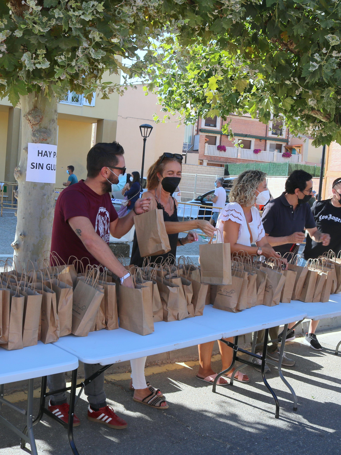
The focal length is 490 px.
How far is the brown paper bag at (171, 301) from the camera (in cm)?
334.0
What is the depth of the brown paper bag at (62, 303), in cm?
281.6
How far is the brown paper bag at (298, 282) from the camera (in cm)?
436.3
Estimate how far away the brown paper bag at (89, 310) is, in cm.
287.5
